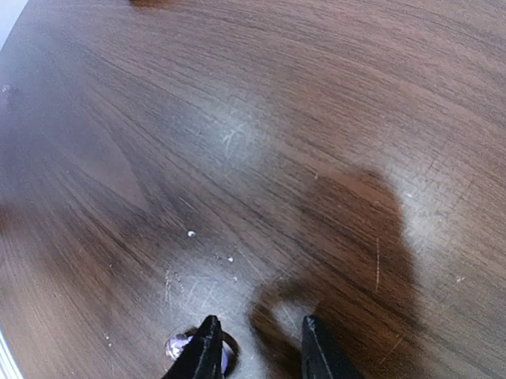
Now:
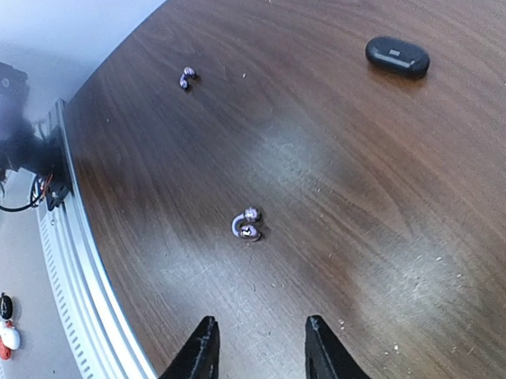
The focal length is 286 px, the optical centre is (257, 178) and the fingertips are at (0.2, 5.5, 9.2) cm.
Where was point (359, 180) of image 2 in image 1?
[96, 143]
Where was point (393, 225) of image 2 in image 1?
[128, 193]
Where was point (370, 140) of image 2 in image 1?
[108, 87]
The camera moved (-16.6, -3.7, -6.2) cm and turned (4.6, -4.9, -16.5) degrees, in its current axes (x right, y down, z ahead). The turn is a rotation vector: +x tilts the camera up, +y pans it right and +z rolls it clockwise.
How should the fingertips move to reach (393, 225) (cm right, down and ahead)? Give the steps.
In image 1: (128, 193)
Lens distortion: too large to triangulate
Depth by eye ≈ 20.7 cm
Right of the camera ≈ 10.8 cm
Down from the camera ≈ 3.8 cm
From the fingertips = (right, down, depth) − fingertips = (10.8, 3.8, 20.7) − (0.2, 5.5, 9.2) = (10.6, -1.7, 11.5) cm
If I closed now, would that point be between the fingertips? no
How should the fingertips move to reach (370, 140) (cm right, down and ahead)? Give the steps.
In image 1: (108, 87)
Lens distortion: too large to triangulate
Depth by eye ≈ 24.0 cm
Right of the camera ≈ 10.1 cm
Down from the camera ≈ -3.3 cm
From the fingertips = (right, down, depth) − fingertips = (10.1, -3.3, 24.0) − (0.2, 5.5, 9.2) = (9.9, -8.8, 14.8) cm
If I closed now, would that point be between the fingertips? no
